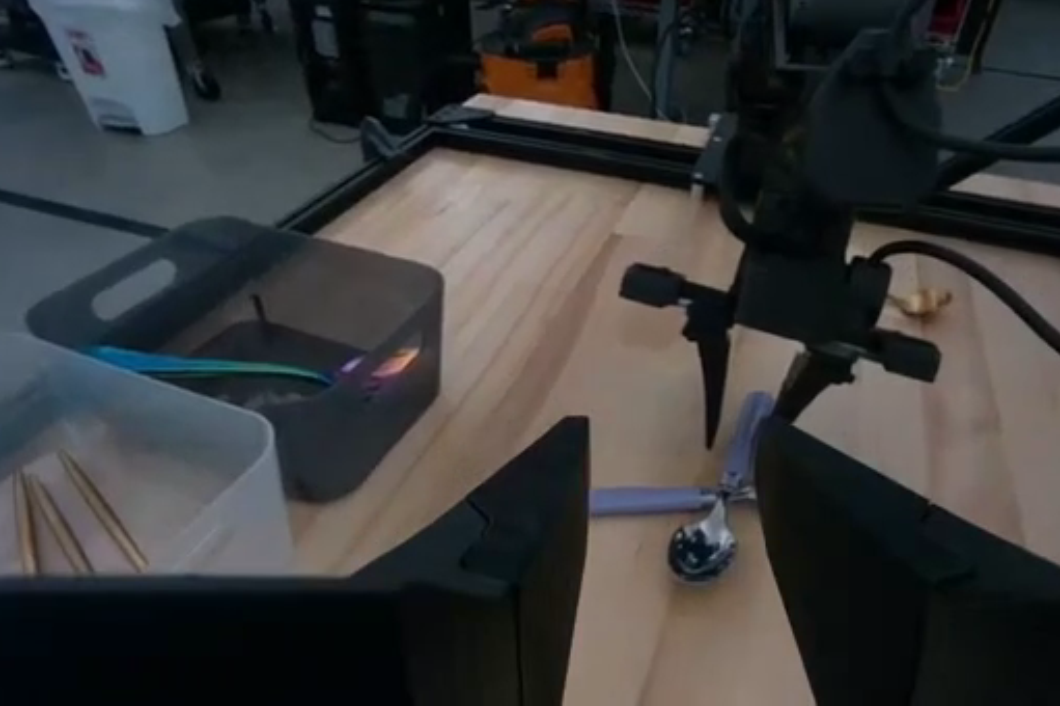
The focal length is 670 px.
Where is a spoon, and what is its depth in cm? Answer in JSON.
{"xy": [702, 551], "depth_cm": 34.3}
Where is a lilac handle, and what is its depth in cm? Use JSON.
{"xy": [612, 501], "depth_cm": 37.9}
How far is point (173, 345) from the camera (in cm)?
44.9
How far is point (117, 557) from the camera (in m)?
0.335
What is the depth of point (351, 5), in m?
2.674
